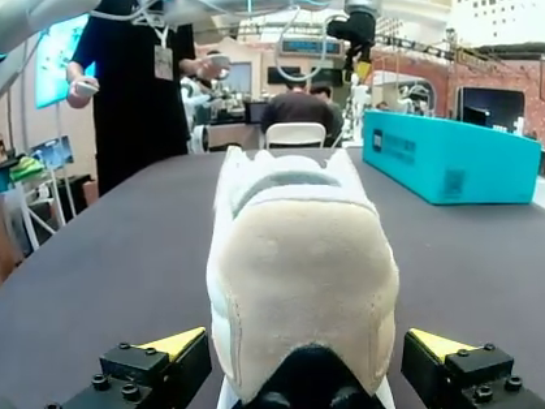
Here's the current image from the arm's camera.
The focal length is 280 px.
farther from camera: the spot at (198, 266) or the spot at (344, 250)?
spot at (198, 266)
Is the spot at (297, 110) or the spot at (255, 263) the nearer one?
spot at (255, 263)
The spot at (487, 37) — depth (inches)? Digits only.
150.8
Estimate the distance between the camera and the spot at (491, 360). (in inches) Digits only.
2.0
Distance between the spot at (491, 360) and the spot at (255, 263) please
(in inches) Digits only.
2.9
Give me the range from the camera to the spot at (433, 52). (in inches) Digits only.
171.7
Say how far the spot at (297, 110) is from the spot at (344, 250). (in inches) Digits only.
81.5
